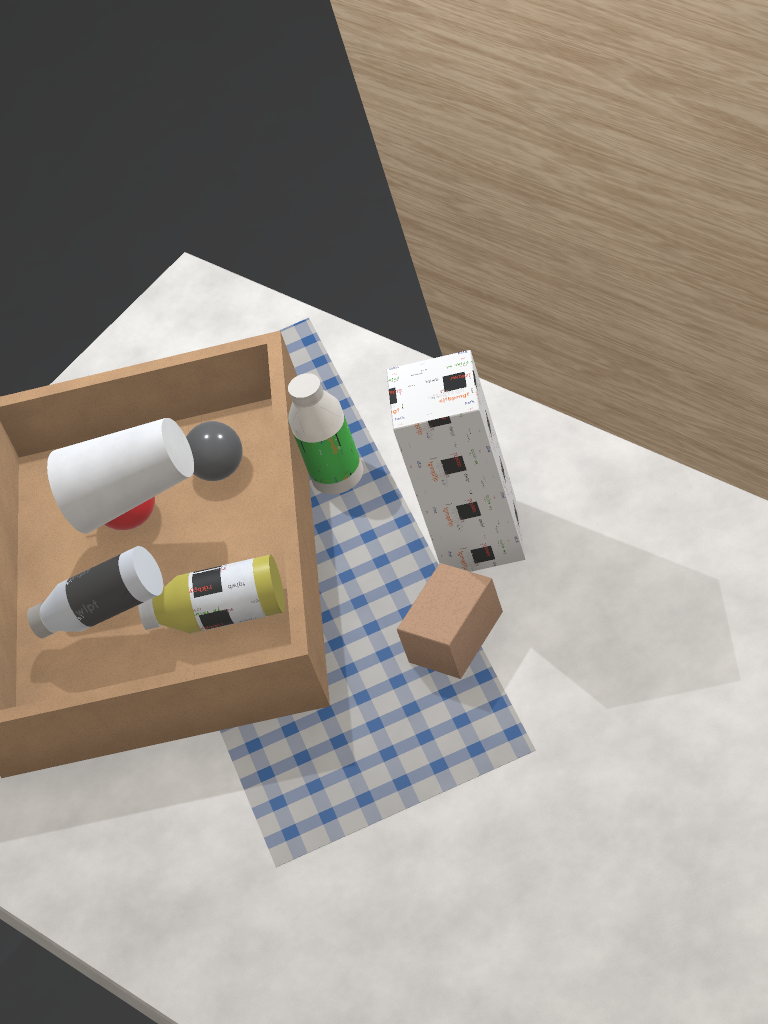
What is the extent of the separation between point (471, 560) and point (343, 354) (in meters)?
0.327

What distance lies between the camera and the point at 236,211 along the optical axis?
402.7 cm

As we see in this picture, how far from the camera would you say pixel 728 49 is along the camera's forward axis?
7.791 ft

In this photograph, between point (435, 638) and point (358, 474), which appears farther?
point (358, 474)

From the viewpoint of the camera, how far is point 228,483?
2.462m

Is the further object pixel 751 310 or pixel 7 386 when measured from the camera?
pixel 7 386

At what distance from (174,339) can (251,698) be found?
509mm

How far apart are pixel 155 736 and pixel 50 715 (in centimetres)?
9.6

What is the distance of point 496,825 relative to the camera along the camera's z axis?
2.139 metres

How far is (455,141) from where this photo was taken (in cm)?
278.6

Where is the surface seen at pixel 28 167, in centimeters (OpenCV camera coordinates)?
(-57.7, -55.9, 422.1)

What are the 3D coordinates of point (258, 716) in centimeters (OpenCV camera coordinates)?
(-10.9, 17.8, 226.3)

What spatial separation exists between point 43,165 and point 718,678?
90.76 inches

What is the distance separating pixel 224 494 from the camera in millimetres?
2454

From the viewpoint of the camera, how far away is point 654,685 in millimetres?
2194

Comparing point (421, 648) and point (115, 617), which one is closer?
point (421, 648)

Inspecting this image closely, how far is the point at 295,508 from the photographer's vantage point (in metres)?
2.320
